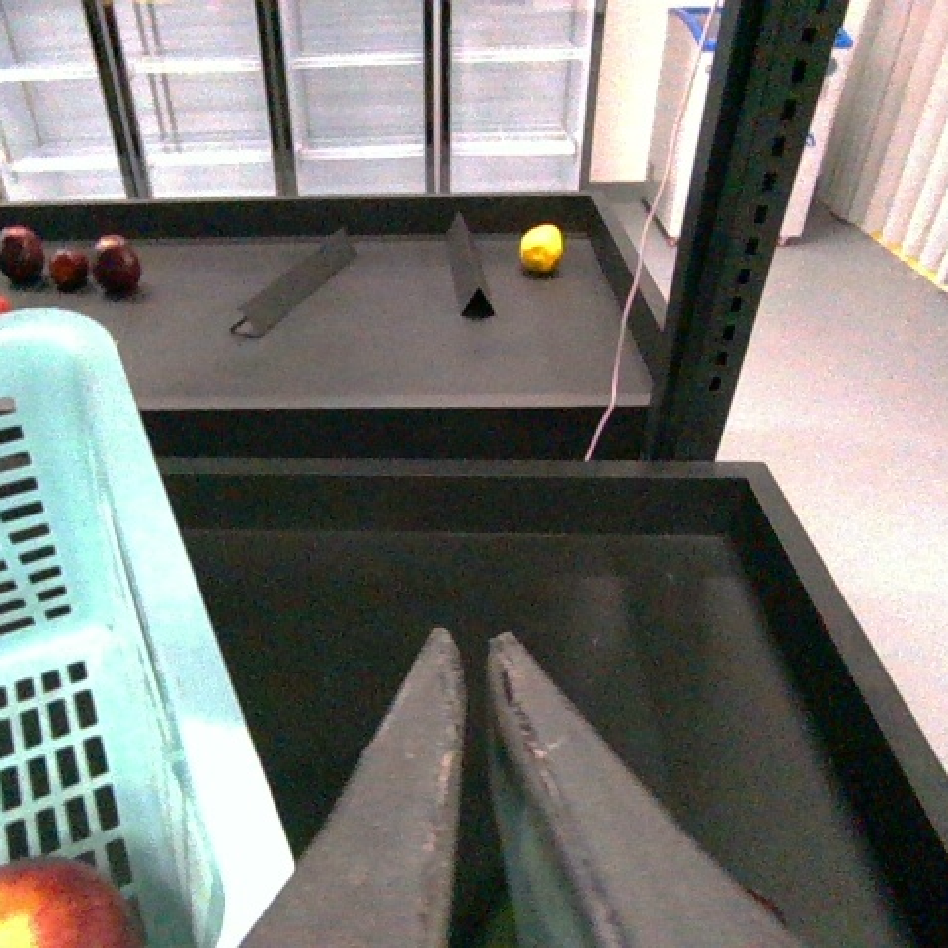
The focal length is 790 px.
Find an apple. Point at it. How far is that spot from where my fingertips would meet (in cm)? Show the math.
Where the fingertips would meet: at (467, 660), depth: about 10.0 cm
Apple: at (20, 251), depth: about 127.4 cm
Ahead = object depth - fingertip depth = 127.4 - 10.0 = 117.4 cm
Right of the fingertips: about -63.6 cm
Down from the fingertips: about -40.1 cm
Distance = sqrt(ahead^2 + right^2 + down^2) = sqrt(117.4^2 + (-63.6)^2 + (-40.1)^2) = 139.4 cm
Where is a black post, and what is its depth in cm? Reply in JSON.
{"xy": [775, 44], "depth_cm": 53.4}
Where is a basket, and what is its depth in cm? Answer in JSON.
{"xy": [2, 690], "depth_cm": 41.8}
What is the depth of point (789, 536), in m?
0.66
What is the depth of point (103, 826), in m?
0.37
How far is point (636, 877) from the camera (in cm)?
6.1
